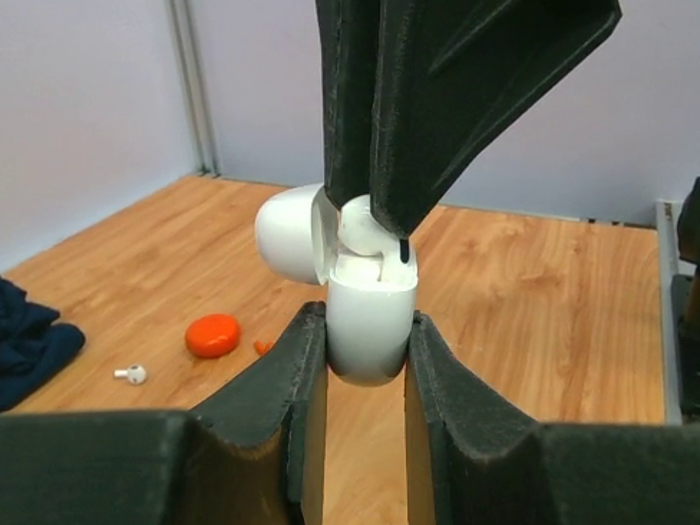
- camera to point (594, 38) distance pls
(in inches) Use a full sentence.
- From where the picture was taken, point (594, 38) is about 5.3 inches away.
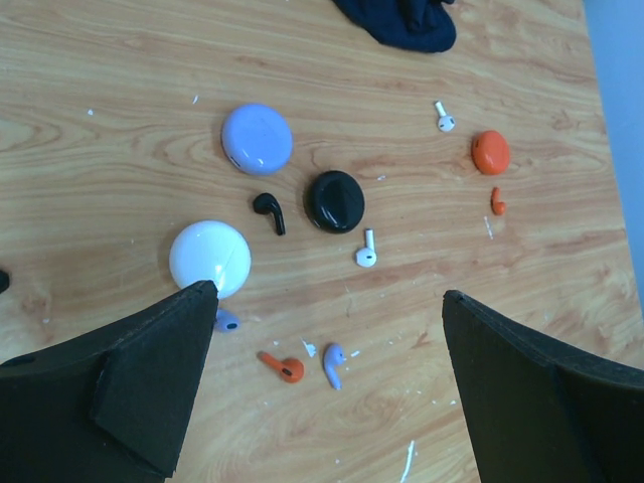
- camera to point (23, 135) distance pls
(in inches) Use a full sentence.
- From where the picture was taken, point (23, 135) is about 8.2 inches away.
